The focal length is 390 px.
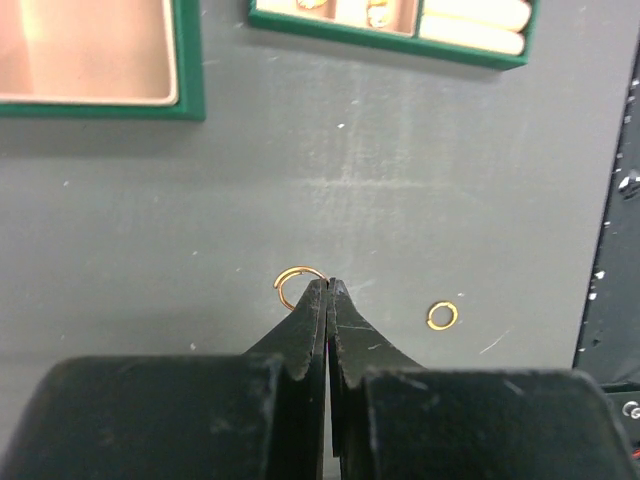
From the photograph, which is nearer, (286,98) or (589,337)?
(286,98)

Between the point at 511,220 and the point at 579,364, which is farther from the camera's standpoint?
the point at 579,364

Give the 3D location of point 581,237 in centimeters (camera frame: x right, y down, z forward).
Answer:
(18.4, -0.2, 27.8)

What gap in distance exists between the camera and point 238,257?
24.5cm

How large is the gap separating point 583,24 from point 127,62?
0.271 meters

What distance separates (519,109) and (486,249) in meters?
0.094

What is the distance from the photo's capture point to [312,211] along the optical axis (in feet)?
0.804

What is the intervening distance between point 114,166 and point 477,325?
0.856 ft

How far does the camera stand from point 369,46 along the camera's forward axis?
22.4cm

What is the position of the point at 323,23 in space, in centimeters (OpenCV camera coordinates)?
(-0.1, -11.1, 19.9)

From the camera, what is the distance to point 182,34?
16.4 cm

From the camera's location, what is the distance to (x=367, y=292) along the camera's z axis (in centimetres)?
26.4

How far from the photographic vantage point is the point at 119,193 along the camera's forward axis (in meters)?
0.225

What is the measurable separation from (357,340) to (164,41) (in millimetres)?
196

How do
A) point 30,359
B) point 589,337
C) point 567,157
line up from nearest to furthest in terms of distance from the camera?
point 30,359 < point 567,157 < point 589,337

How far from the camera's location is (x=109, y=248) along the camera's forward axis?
0.761ft

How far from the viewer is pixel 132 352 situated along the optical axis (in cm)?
25.0
